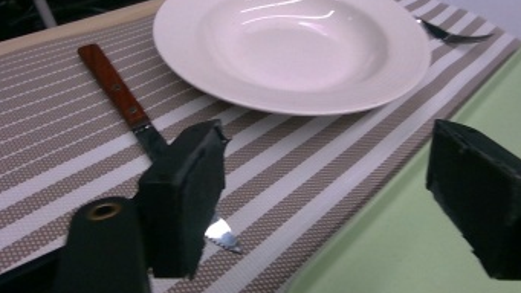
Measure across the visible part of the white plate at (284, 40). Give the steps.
Physical size ~ 20.4 cm
Opposite edges: (153, 30), (428, 53)
Apparent size = sqrt((428 - 153)**2 + (53 - 30)**2) = 276 px
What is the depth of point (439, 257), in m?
0.174
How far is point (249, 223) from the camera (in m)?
0.180
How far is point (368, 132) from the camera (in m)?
0.236
